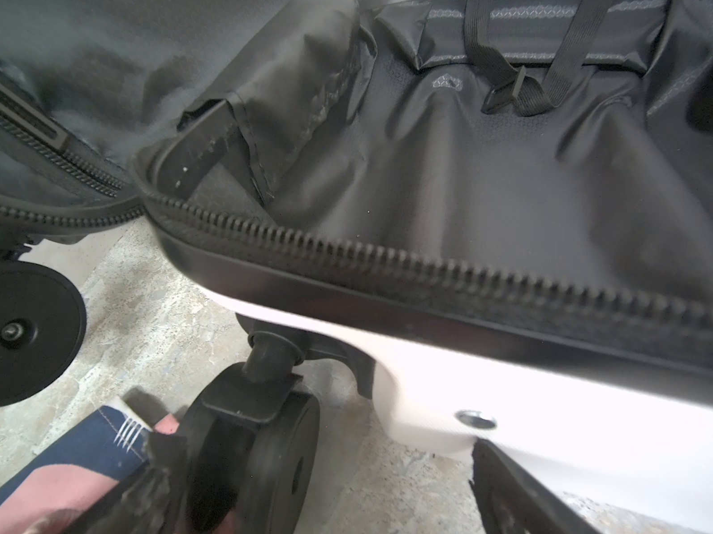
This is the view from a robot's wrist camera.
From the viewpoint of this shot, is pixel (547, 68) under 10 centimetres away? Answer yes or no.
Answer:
no
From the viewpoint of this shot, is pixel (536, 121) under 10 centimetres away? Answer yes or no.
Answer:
no
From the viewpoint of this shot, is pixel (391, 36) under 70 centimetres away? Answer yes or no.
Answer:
yes
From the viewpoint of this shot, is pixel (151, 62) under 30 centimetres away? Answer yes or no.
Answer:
yes
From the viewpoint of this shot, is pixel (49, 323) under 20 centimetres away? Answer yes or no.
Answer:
yes
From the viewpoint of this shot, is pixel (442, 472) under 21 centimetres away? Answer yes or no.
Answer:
yes
